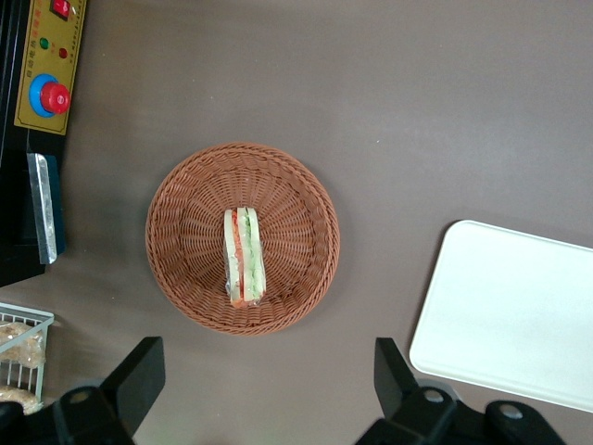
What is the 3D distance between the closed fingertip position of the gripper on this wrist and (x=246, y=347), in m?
0.48

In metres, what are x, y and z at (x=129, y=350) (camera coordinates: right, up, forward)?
(-0.299, -0.217, 0.629)

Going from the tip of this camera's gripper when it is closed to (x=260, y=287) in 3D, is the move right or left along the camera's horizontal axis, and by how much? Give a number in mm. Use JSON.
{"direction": "left", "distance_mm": 39}

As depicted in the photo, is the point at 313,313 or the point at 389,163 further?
the point at 313,313

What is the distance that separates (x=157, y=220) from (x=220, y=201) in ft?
0.33

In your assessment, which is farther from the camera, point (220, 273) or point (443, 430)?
point (220, 273)

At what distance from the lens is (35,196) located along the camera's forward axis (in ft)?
1.63

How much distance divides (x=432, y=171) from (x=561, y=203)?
0.683 feet

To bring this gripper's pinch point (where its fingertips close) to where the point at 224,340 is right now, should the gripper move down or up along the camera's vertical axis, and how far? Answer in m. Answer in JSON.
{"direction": "down", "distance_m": 0.143}

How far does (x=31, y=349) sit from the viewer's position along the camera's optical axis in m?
0.59

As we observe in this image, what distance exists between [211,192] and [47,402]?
0.50m

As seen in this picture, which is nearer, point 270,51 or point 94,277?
point 270,51

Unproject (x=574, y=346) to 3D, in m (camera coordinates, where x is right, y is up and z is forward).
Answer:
(0.453, -0.196, 0.588)

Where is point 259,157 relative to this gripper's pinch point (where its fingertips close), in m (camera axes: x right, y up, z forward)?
(-0.045, 0.155, 0.363)

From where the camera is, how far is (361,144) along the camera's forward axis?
1.835 feet

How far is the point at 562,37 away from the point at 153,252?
27.06 inches

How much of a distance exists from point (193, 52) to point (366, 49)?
0.27m

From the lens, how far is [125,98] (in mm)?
567

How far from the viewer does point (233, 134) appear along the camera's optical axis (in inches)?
22.32

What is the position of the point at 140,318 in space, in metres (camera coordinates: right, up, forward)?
(-0.274, -0.158, 0.619)

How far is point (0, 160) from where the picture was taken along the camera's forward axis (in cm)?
46.5

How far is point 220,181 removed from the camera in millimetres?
567

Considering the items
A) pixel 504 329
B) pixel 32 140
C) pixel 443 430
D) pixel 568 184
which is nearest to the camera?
pixel 443 430

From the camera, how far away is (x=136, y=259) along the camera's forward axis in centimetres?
60.4

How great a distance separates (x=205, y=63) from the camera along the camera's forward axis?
55.4 centimetres

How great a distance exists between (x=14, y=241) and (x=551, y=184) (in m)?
0.81

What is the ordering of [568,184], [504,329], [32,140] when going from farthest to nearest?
[504,329] → [568,184] → [32,140]
